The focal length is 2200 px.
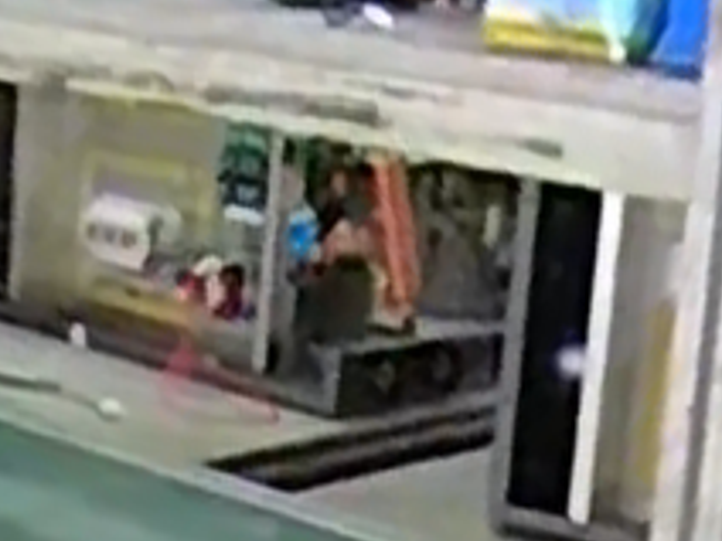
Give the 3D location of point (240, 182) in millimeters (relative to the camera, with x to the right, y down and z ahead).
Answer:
(-113, -82, 2052)

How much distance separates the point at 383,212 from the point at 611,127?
92.5 cm

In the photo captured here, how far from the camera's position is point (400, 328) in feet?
6.864

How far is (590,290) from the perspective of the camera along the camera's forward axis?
1610 millimetres

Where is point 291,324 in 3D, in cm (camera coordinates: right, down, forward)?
(-6.6, 5.1, 207.4)

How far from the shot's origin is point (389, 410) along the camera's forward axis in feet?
6.709

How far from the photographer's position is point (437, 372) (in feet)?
6.742

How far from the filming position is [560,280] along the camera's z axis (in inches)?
64.43

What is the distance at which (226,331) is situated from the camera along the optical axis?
2.060 m

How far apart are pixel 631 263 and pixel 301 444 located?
0.540 metres

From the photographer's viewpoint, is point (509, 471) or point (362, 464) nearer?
point (509, 471)

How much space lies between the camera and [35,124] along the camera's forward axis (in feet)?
6.970

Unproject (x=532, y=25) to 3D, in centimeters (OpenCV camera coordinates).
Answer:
(8.9, -12.8, 116.0)

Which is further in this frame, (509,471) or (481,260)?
(481,260)

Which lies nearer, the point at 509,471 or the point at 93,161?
the point at 509,471

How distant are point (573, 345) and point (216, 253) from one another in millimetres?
548

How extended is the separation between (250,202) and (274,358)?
0.491 feet

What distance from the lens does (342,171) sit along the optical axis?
2.015 meters

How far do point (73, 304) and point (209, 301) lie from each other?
232 millimetres

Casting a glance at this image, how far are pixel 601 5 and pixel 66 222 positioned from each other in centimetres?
116.4

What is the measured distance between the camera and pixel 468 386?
2.047 metres
